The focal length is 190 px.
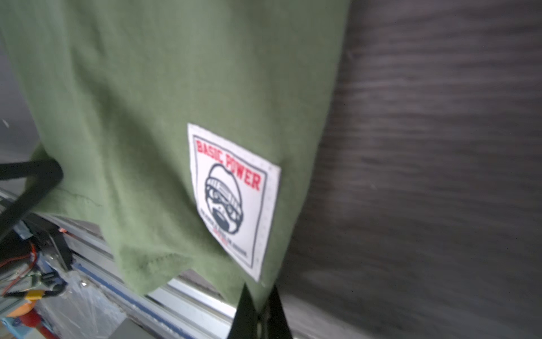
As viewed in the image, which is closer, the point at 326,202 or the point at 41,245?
the point at 326,202

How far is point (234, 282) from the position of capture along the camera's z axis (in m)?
0.10

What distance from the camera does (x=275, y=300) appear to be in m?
0.07

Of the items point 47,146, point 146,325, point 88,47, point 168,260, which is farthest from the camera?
point 146,325

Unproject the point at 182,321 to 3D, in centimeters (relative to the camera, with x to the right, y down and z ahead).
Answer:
(-6.4, 11.6, 15.5)

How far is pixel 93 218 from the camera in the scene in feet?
0.51

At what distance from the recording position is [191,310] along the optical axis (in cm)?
14.2

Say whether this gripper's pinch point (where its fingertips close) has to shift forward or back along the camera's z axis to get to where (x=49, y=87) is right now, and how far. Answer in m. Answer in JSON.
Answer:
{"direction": "forward", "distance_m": 0.020}

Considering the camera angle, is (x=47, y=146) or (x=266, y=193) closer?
(x=266, y=193)

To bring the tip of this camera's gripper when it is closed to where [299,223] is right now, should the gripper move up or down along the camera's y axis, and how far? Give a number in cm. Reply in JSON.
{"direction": "up", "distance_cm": 3.0}

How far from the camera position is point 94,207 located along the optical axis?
149 millimetres

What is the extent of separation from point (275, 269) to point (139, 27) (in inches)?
3.96

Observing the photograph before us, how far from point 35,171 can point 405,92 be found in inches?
8.22

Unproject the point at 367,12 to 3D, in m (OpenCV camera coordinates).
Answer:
(0.026, -0.035, 0.045)

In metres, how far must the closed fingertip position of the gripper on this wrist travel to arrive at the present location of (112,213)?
0.10

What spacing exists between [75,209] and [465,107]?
0.762 feet

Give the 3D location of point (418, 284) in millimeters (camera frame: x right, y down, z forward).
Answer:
(54, 37, 65)

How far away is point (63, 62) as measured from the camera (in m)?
0.10

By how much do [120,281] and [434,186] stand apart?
25.5cm

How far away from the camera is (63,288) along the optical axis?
282 millimetres

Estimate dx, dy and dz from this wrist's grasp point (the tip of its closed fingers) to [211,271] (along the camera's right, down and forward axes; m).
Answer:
(-0.026, 0.001, 0.010)

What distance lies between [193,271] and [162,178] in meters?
0.07

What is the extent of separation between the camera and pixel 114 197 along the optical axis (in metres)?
0.11

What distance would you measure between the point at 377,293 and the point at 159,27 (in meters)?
0.12

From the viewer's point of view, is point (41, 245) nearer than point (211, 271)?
No

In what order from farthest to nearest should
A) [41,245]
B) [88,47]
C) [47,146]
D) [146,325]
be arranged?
[41,245] > [146,325] > [47,146] > [88,47]

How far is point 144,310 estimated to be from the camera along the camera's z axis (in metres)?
0.19
